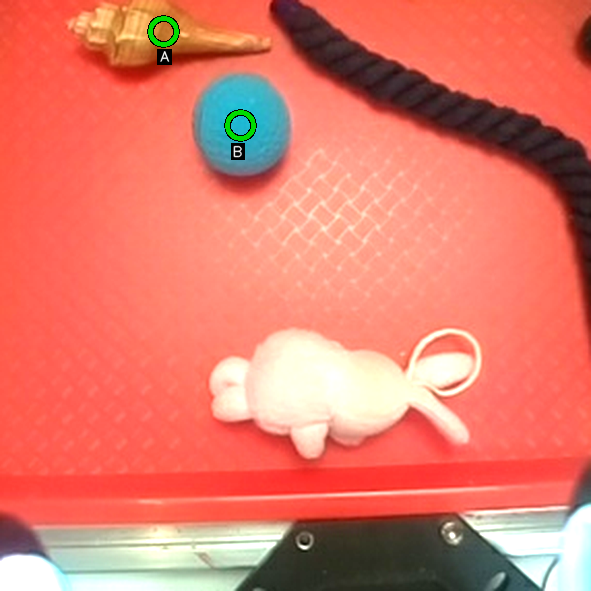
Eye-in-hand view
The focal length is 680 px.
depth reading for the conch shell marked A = 285 mm
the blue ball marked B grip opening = 40 mm
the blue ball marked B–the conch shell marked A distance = 55 mm
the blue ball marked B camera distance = 276 mm
